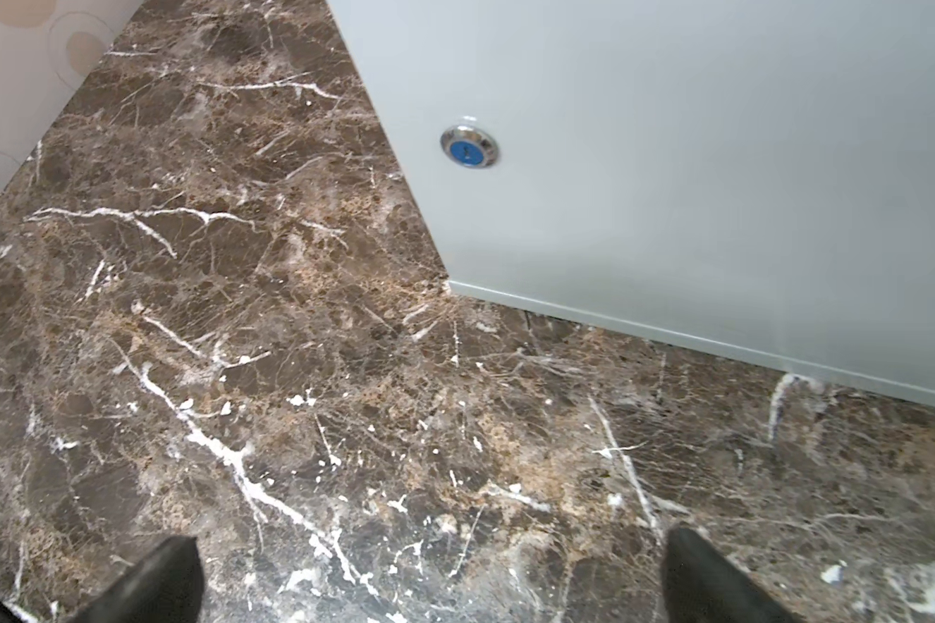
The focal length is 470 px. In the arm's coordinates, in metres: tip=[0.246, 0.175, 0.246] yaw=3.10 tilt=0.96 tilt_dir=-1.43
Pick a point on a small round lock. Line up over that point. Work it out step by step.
Small round lock: at (470, 148)
Where the gripper would land: (519, 544)
Error right in the picture ≈ 0.007 m, after correcting for the viewing angle (in raw pixels, the point is left of the landing spot)
Error up in the picture ≈ 0.145 m
Picture right, in the arm's axes = (cos(yaw), sin(yaw)) = (cos(3.10), sin(3.10)) = (-0.999, 0.042)
Picture up, in the arm's axes = (-sin(yaw), cos(yaw)) = (-0.042, -0.999)
Move = error right · picture right + error up · picture up = 0.007 · (-0.999, 0.042) + 0.145 · (-0.042, -0.999) = (-0.013, -0.145) m
New position = tip + move = (0.246, 0.175) + (-0.013, -0.145) = (0.233, 0.030) m
Distance to move = √((-0.013)² + (-0.145)²) = 0.146 m
Already lined up (within 0.02 m)? 0.146 ≥ 0.02, so no
